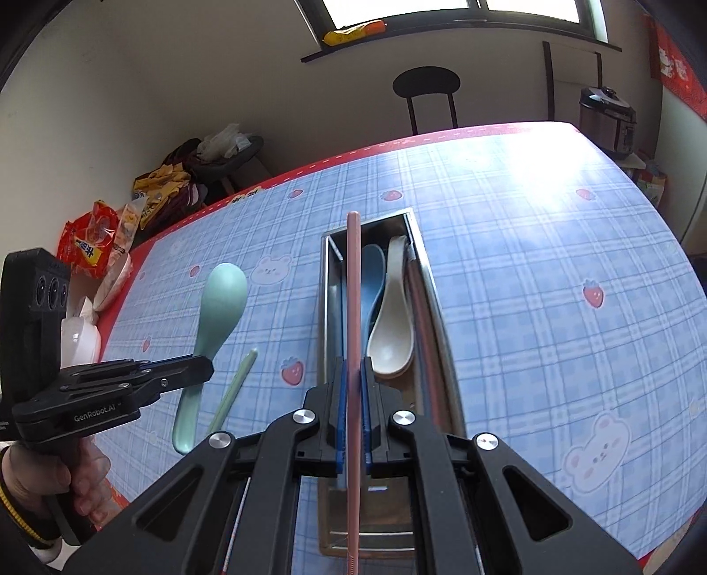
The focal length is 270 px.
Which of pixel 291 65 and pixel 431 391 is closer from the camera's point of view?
pixel 431 391

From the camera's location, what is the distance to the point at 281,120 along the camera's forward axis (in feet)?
3.29

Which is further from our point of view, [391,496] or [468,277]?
[468,277]

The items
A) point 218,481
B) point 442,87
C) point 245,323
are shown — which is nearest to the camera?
point 218,481

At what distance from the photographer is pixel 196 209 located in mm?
832

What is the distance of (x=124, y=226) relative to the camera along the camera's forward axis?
0.69 metres

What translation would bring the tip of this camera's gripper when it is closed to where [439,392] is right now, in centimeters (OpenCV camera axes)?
(6.4, 3.6, 5.6)

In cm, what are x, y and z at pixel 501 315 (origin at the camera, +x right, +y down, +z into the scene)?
(12.9, 1.8, 20.7)

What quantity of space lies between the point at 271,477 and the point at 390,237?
251 millimetres

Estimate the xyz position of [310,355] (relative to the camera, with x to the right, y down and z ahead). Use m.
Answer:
(-0.038, 0.058, 0.252)

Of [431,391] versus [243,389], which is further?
[243,389]

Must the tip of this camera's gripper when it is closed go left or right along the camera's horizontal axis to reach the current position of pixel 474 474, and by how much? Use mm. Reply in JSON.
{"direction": "right", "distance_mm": 34}

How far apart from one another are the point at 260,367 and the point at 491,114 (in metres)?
1.31

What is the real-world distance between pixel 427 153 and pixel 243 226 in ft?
1.10

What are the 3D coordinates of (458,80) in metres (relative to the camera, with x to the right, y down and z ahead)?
(0.371, -0.733, 0.665)

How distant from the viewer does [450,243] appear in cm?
27.0

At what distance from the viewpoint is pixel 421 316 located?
0.22 metres

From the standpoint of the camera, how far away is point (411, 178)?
35.6 cm

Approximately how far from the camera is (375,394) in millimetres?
95

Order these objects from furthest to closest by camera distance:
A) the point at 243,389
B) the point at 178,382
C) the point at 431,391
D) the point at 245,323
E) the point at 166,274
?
the point at 166,274 → the point at 245,323 → the point at 243,389 → the point at 431,391 → the point at 178,382

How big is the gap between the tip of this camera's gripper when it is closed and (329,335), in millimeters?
89

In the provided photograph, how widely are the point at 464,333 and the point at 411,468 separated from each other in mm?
166

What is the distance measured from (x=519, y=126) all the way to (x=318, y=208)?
15.85 inches

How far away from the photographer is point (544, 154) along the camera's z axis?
11.72 inches

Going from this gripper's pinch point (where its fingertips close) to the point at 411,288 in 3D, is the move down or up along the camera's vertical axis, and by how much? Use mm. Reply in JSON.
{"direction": "up", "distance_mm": 42}

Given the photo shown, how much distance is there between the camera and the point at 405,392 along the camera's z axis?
0.20 m

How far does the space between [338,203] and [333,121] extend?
0.89m
